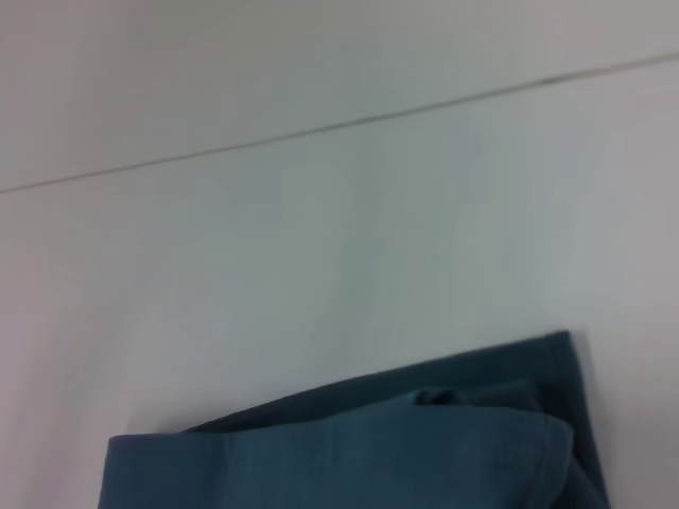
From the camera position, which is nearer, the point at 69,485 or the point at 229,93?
the point at 69,485

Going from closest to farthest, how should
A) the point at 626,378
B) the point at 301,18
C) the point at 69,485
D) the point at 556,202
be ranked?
the point at 626,378
the point at 556,202
the point at 69,485
the point at 301,18

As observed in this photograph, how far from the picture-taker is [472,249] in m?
0.318

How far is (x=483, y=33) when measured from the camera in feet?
1.224

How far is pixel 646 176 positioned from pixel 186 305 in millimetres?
274

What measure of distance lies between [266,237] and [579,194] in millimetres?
187

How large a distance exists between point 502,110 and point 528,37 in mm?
47

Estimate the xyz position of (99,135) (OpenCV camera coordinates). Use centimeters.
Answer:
(-21.2, -10.5, 55.8)

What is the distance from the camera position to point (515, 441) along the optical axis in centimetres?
24.4

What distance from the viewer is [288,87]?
0.450 meters

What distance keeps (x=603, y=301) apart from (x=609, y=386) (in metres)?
0.036

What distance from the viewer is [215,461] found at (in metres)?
0.321

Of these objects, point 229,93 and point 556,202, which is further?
point 229,93

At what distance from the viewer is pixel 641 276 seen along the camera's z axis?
27.1cm

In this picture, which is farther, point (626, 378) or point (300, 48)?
point (300, 48)

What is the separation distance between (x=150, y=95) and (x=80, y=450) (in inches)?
11.38

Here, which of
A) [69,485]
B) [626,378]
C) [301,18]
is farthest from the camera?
[301,18]

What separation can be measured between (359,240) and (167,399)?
0.492 feet

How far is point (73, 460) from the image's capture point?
0.404 meters

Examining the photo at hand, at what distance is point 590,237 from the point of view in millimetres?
289

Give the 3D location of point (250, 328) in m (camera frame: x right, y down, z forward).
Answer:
(-0.055, 0.041, 0.373)

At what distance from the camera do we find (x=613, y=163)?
29.8 centimetres

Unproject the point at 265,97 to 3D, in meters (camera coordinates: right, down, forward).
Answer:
(-0.057, -0.114, 0.458)
